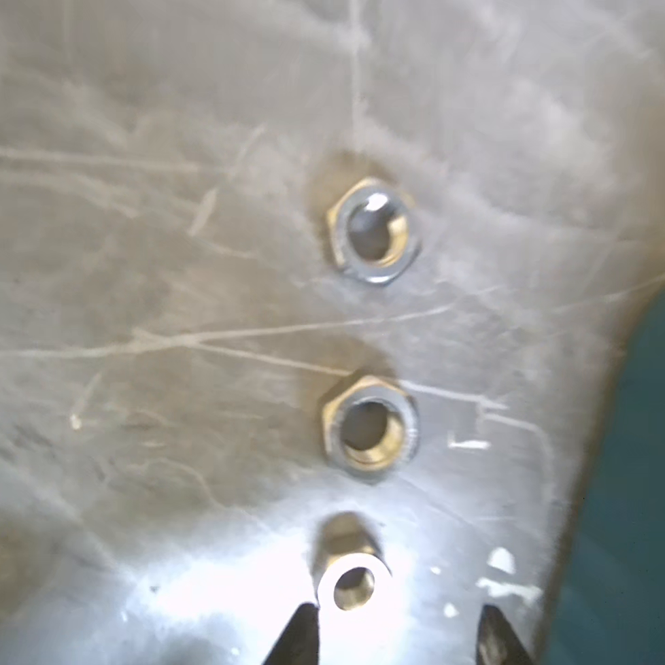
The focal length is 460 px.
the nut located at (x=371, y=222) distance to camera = 12 centimetres
